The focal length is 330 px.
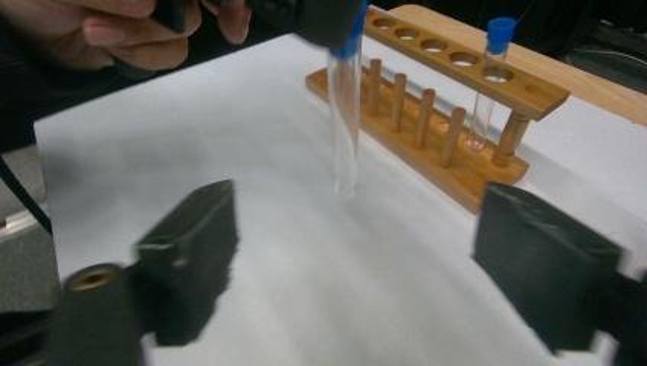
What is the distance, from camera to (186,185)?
11.96 inches

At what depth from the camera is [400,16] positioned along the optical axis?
565 mm

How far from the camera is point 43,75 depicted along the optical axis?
0.19m

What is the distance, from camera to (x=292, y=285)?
9.18 inches

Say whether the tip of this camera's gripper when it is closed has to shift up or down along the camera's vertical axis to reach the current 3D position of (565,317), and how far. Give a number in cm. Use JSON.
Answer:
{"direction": "down", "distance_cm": 2.0}

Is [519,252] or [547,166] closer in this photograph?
[519,252]

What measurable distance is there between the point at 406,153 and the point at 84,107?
1.261ft

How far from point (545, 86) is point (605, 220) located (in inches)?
4.65

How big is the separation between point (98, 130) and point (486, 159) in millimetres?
401

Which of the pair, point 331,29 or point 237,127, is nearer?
point 331,29

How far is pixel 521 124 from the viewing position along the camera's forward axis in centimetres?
24.2

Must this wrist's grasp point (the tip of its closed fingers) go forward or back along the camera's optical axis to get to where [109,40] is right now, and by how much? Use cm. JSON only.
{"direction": "forward", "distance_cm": 4.2}

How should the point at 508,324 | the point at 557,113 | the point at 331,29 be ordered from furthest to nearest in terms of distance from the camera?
the point at 557,113 > the point at 508,324 > the point at 331,29

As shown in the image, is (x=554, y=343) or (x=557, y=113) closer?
(x=554, y=343)

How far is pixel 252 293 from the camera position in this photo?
231 mm

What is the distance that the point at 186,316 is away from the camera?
0.07 meters

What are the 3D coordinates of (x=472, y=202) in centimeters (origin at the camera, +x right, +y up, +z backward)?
(11.7, -1.5, -25.9)

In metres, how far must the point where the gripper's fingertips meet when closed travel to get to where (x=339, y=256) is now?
0.14

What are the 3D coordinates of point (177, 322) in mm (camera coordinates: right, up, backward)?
(-31, -30, -71)

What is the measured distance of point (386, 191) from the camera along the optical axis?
28.6 cm

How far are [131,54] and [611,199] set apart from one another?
1.167ft

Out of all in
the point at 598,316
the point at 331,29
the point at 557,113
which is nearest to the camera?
the point at 598,316

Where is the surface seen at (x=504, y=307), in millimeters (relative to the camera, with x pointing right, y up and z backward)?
(118, -81, -215)

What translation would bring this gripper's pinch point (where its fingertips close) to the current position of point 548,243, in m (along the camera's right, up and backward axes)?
(0.037, -0.006, 0.046)

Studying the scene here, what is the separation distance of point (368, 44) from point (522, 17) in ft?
3.91

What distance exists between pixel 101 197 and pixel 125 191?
0.02 meters

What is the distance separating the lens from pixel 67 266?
25.4cm
